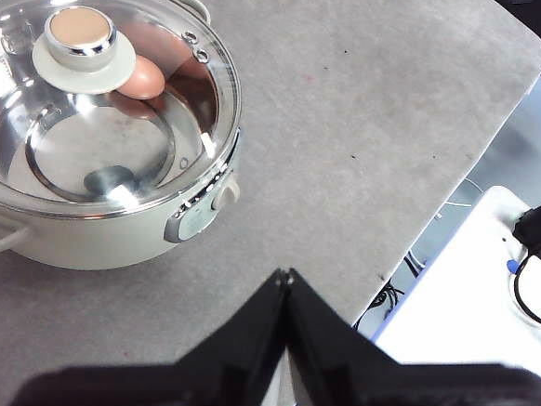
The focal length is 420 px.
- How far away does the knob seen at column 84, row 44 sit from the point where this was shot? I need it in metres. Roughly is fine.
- 0.29m.
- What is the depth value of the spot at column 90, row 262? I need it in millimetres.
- That's 364mm.
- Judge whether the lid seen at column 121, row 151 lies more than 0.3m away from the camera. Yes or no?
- Yes.
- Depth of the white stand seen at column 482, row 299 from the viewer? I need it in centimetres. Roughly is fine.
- That's 51cm.
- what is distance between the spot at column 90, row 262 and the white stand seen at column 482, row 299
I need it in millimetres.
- The distance is about 439mm.
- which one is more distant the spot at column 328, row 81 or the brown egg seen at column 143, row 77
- the spot at column 328, row 81
